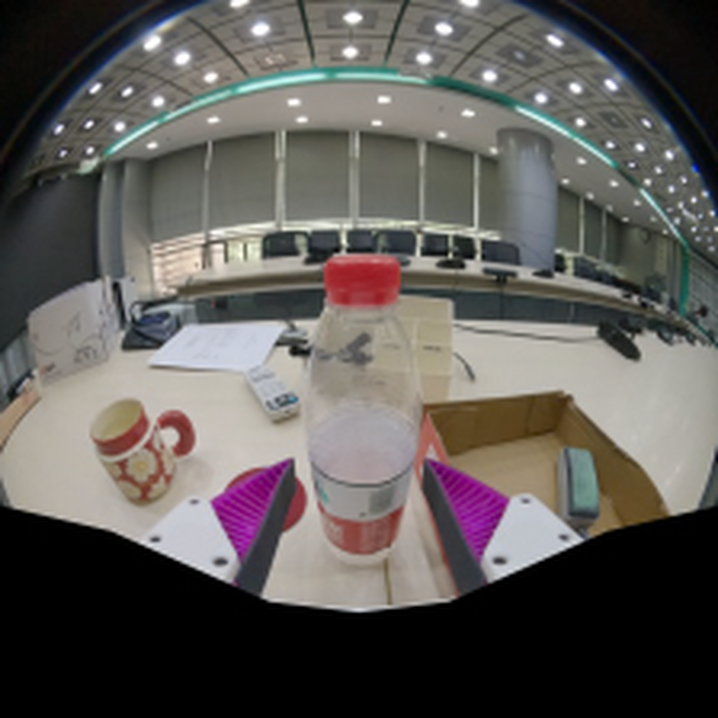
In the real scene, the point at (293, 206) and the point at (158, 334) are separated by 438 centimeters, point to point.
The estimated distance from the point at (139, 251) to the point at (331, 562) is 515 centimeters.
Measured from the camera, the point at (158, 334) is 58 centimeters away.
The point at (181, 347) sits 54 centimeters from the camera.
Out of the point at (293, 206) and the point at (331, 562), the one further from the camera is the point at (293, 206).
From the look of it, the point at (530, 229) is 307 centimeters from the camera.
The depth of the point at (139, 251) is 326 centimeters.
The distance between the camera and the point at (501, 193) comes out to 325 centimeters.
